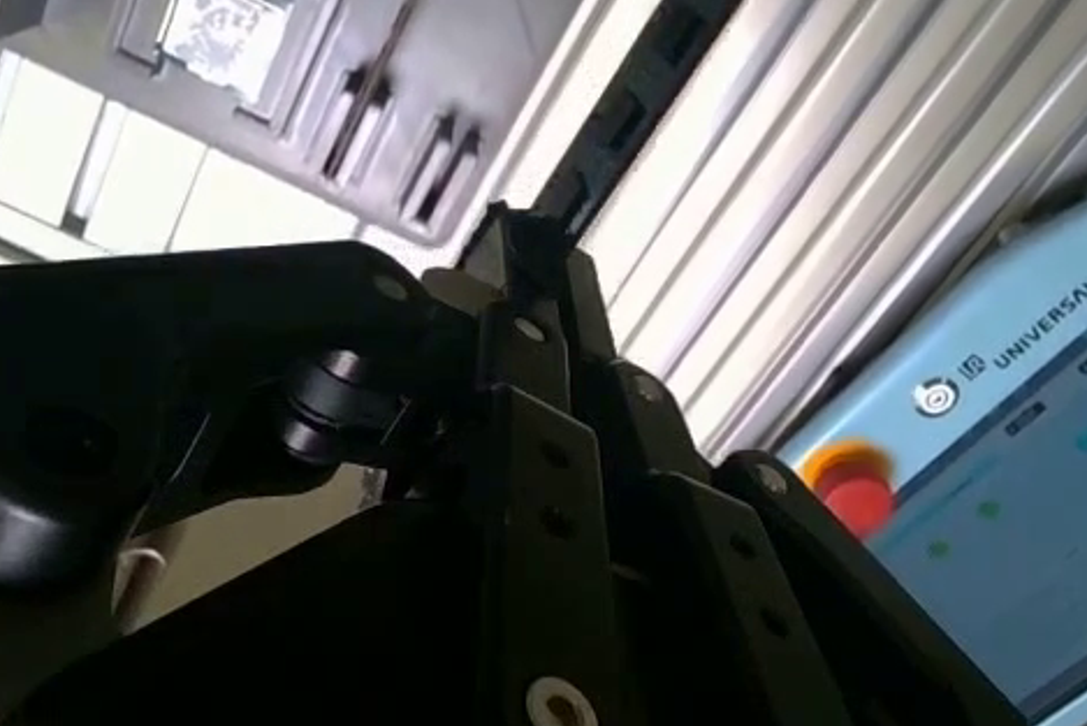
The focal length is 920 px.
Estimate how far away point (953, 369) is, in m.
0.349
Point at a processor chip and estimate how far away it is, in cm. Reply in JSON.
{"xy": [225, 24], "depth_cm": 30.2}
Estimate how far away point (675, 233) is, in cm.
35.8
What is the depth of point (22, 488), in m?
0.065
